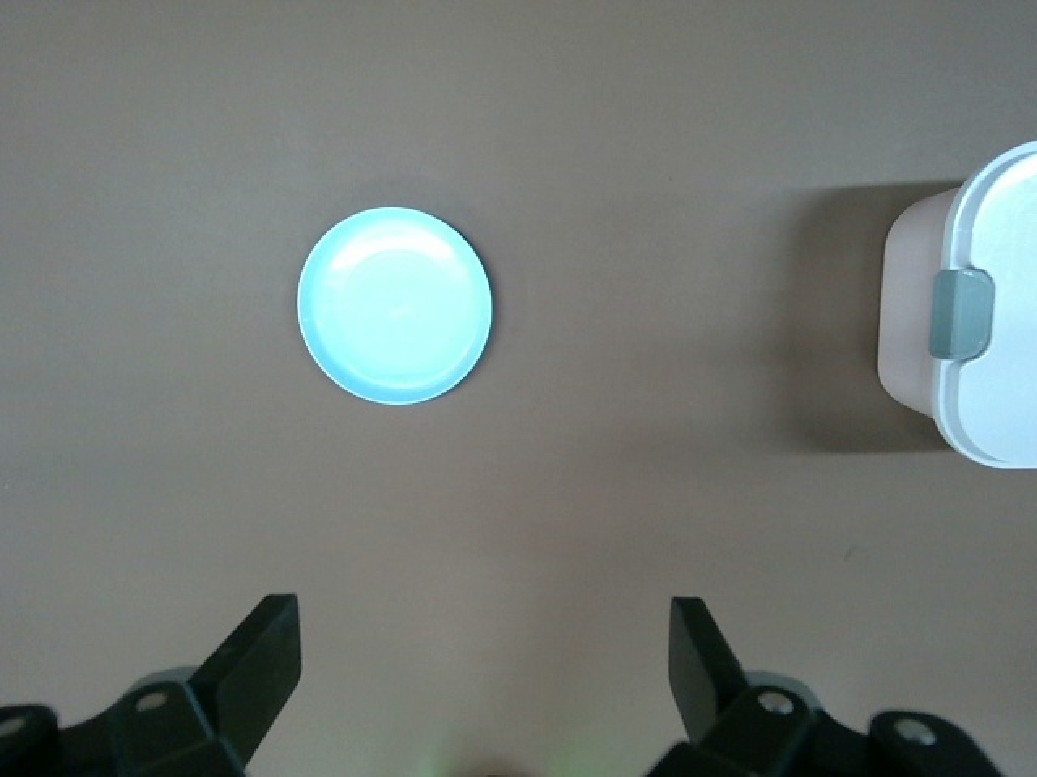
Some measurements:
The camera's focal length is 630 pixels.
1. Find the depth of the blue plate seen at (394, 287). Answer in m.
Close to 0.597 metres.
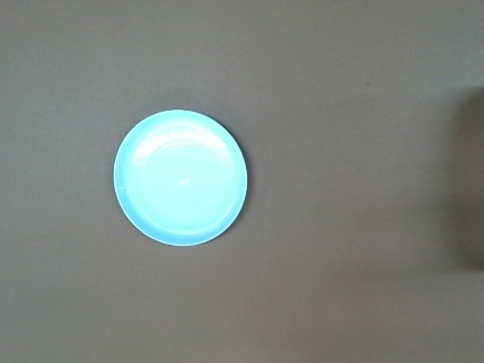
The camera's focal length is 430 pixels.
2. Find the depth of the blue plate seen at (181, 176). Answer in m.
Close to 0.595 metres.
